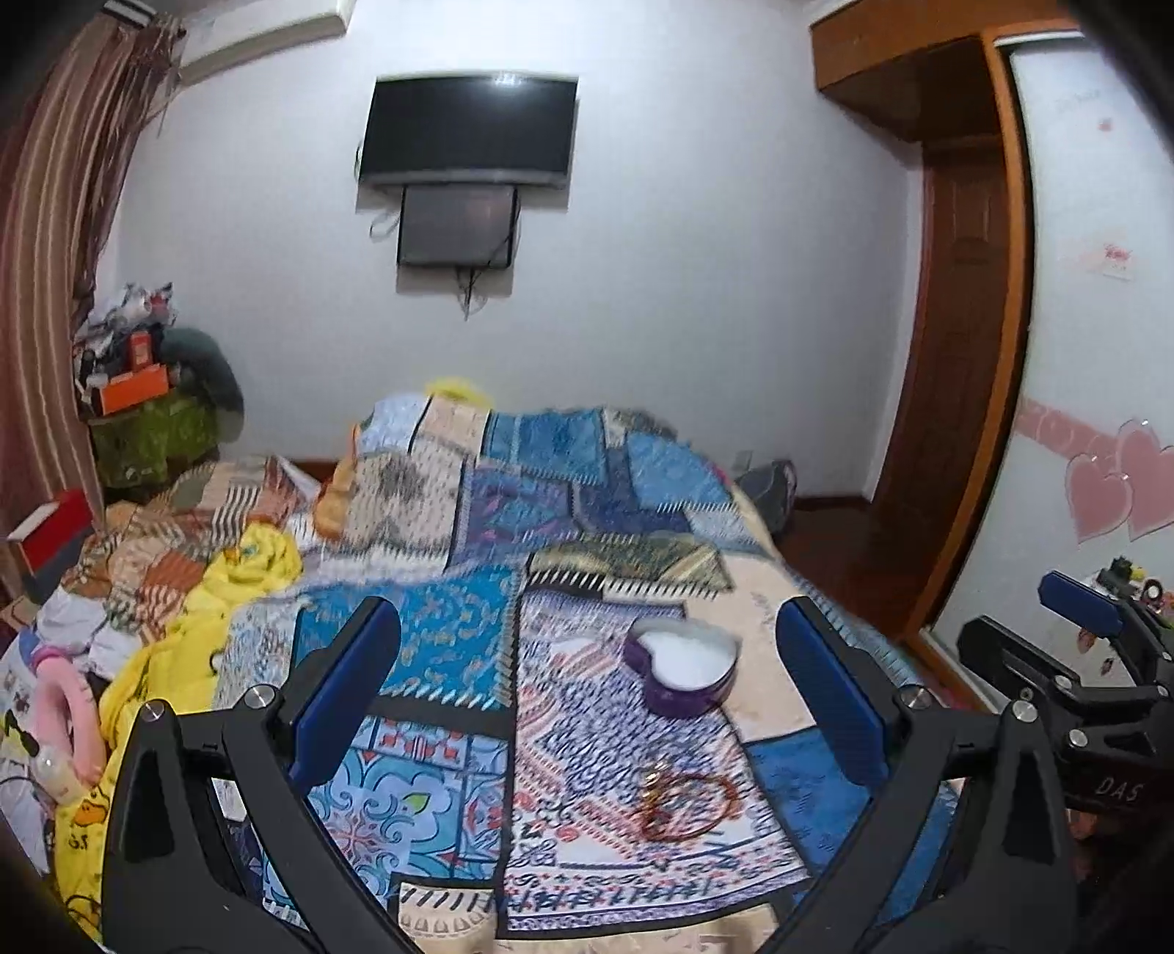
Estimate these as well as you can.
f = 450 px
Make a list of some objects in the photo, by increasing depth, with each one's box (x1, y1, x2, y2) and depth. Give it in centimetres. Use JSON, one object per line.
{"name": "purple heart-shaped box", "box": [622, 617, 739, 718], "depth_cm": 33.3}
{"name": "wall-mounted television", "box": [360, 72, 577, 186], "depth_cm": 116.4}

